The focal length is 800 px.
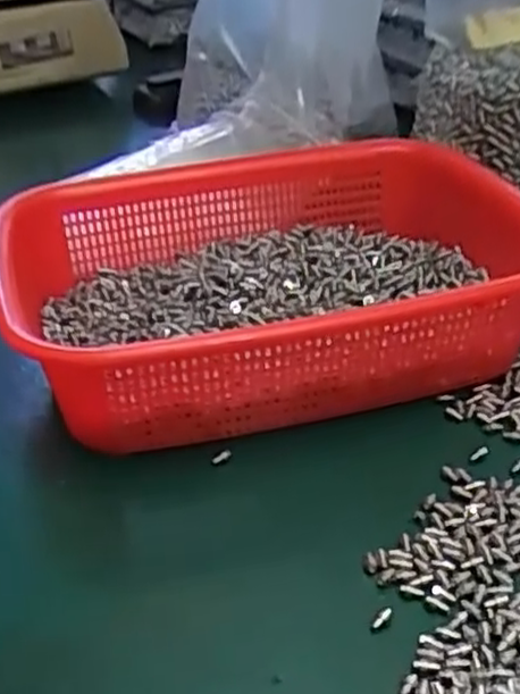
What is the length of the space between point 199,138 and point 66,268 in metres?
0.183

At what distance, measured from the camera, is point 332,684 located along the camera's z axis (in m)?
0.275

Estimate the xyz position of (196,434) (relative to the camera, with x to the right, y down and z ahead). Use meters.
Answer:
(-0.031, 0.044, 0.392)

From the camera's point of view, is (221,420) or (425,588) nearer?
(425,588)

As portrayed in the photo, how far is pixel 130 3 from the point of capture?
4.001ft

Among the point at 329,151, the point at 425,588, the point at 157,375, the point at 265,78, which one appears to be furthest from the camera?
the point at 265,78

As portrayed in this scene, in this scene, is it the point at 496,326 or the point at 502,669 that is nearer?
the point at 502,669

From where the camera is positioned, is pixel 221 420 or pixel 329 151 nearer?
pixel 221 420

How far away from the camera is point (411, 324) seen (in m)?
0.387

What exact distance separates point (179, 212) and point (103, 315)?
0.098 metres

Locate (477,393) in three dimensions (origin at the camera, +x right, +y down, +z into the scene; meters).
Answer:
(0.114, 0.026, 0.420)

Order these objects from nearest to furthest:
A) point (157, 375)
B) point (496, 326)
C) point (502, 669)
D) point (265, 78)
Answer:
1. point (502, 669)
2. point (157, 375)
3. point (496, 326)
4. point (265, 78)

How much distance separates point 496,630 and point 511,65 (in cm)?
37.3

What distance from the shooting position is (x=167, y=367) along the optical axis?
362 mm

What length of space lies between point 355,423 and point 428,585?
4.83 inches

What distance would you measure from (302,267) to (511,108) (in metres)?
0.162

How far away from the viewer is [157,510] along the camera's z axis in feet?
1.317

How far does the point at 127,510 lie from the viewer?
39.8 centimetres

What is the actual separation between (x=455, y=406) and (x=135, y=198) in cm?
24.7

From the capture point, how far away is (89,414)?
1.223ft

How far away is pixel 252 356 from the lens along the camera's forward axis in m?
0.370

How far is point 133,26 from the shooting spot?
1246mm

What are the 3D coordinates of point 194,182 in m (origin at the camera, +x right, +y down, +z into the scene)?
(-0.042, -0.102, 0.540)
